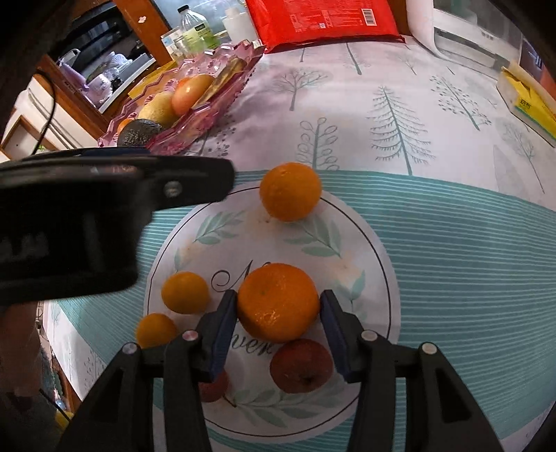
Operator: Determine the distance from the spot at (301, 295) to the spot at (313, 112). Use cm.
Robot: I get 18.6cm.
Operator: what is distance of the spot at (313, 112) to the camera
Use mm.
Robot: It's roughly 192mm from the lens.
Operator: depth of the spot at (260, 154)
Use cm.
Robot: The depth is 18.7cm.
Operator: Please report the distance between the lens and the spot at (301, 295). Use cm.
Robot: Close to 10.2cm.
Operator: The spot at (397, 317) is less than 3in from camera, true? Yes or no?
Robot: No
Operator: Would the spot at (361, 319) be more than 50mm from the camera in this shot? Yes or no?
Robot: Yes
